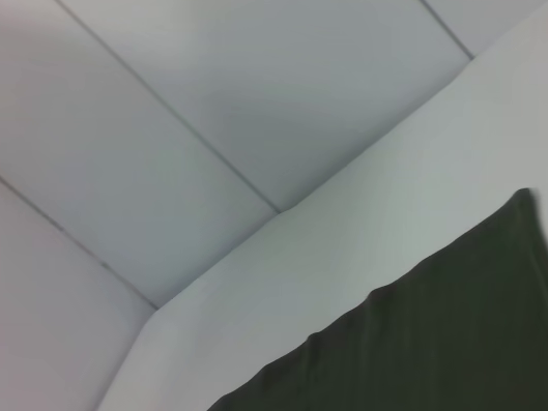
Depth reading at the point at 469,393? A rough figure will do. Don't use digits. forty-one centimetres
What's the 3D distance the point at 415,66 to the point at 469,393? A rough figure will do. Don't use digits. fifty-eight centimetres
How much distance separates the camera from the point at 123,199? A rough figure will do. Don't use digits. one hundred seventeen centimetres
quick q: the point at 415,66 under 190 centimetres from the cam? yes
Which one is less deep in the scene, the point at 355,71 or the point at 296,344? the point at 296,344
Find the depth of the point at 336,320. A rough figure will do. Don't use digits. sixty-three centimetres
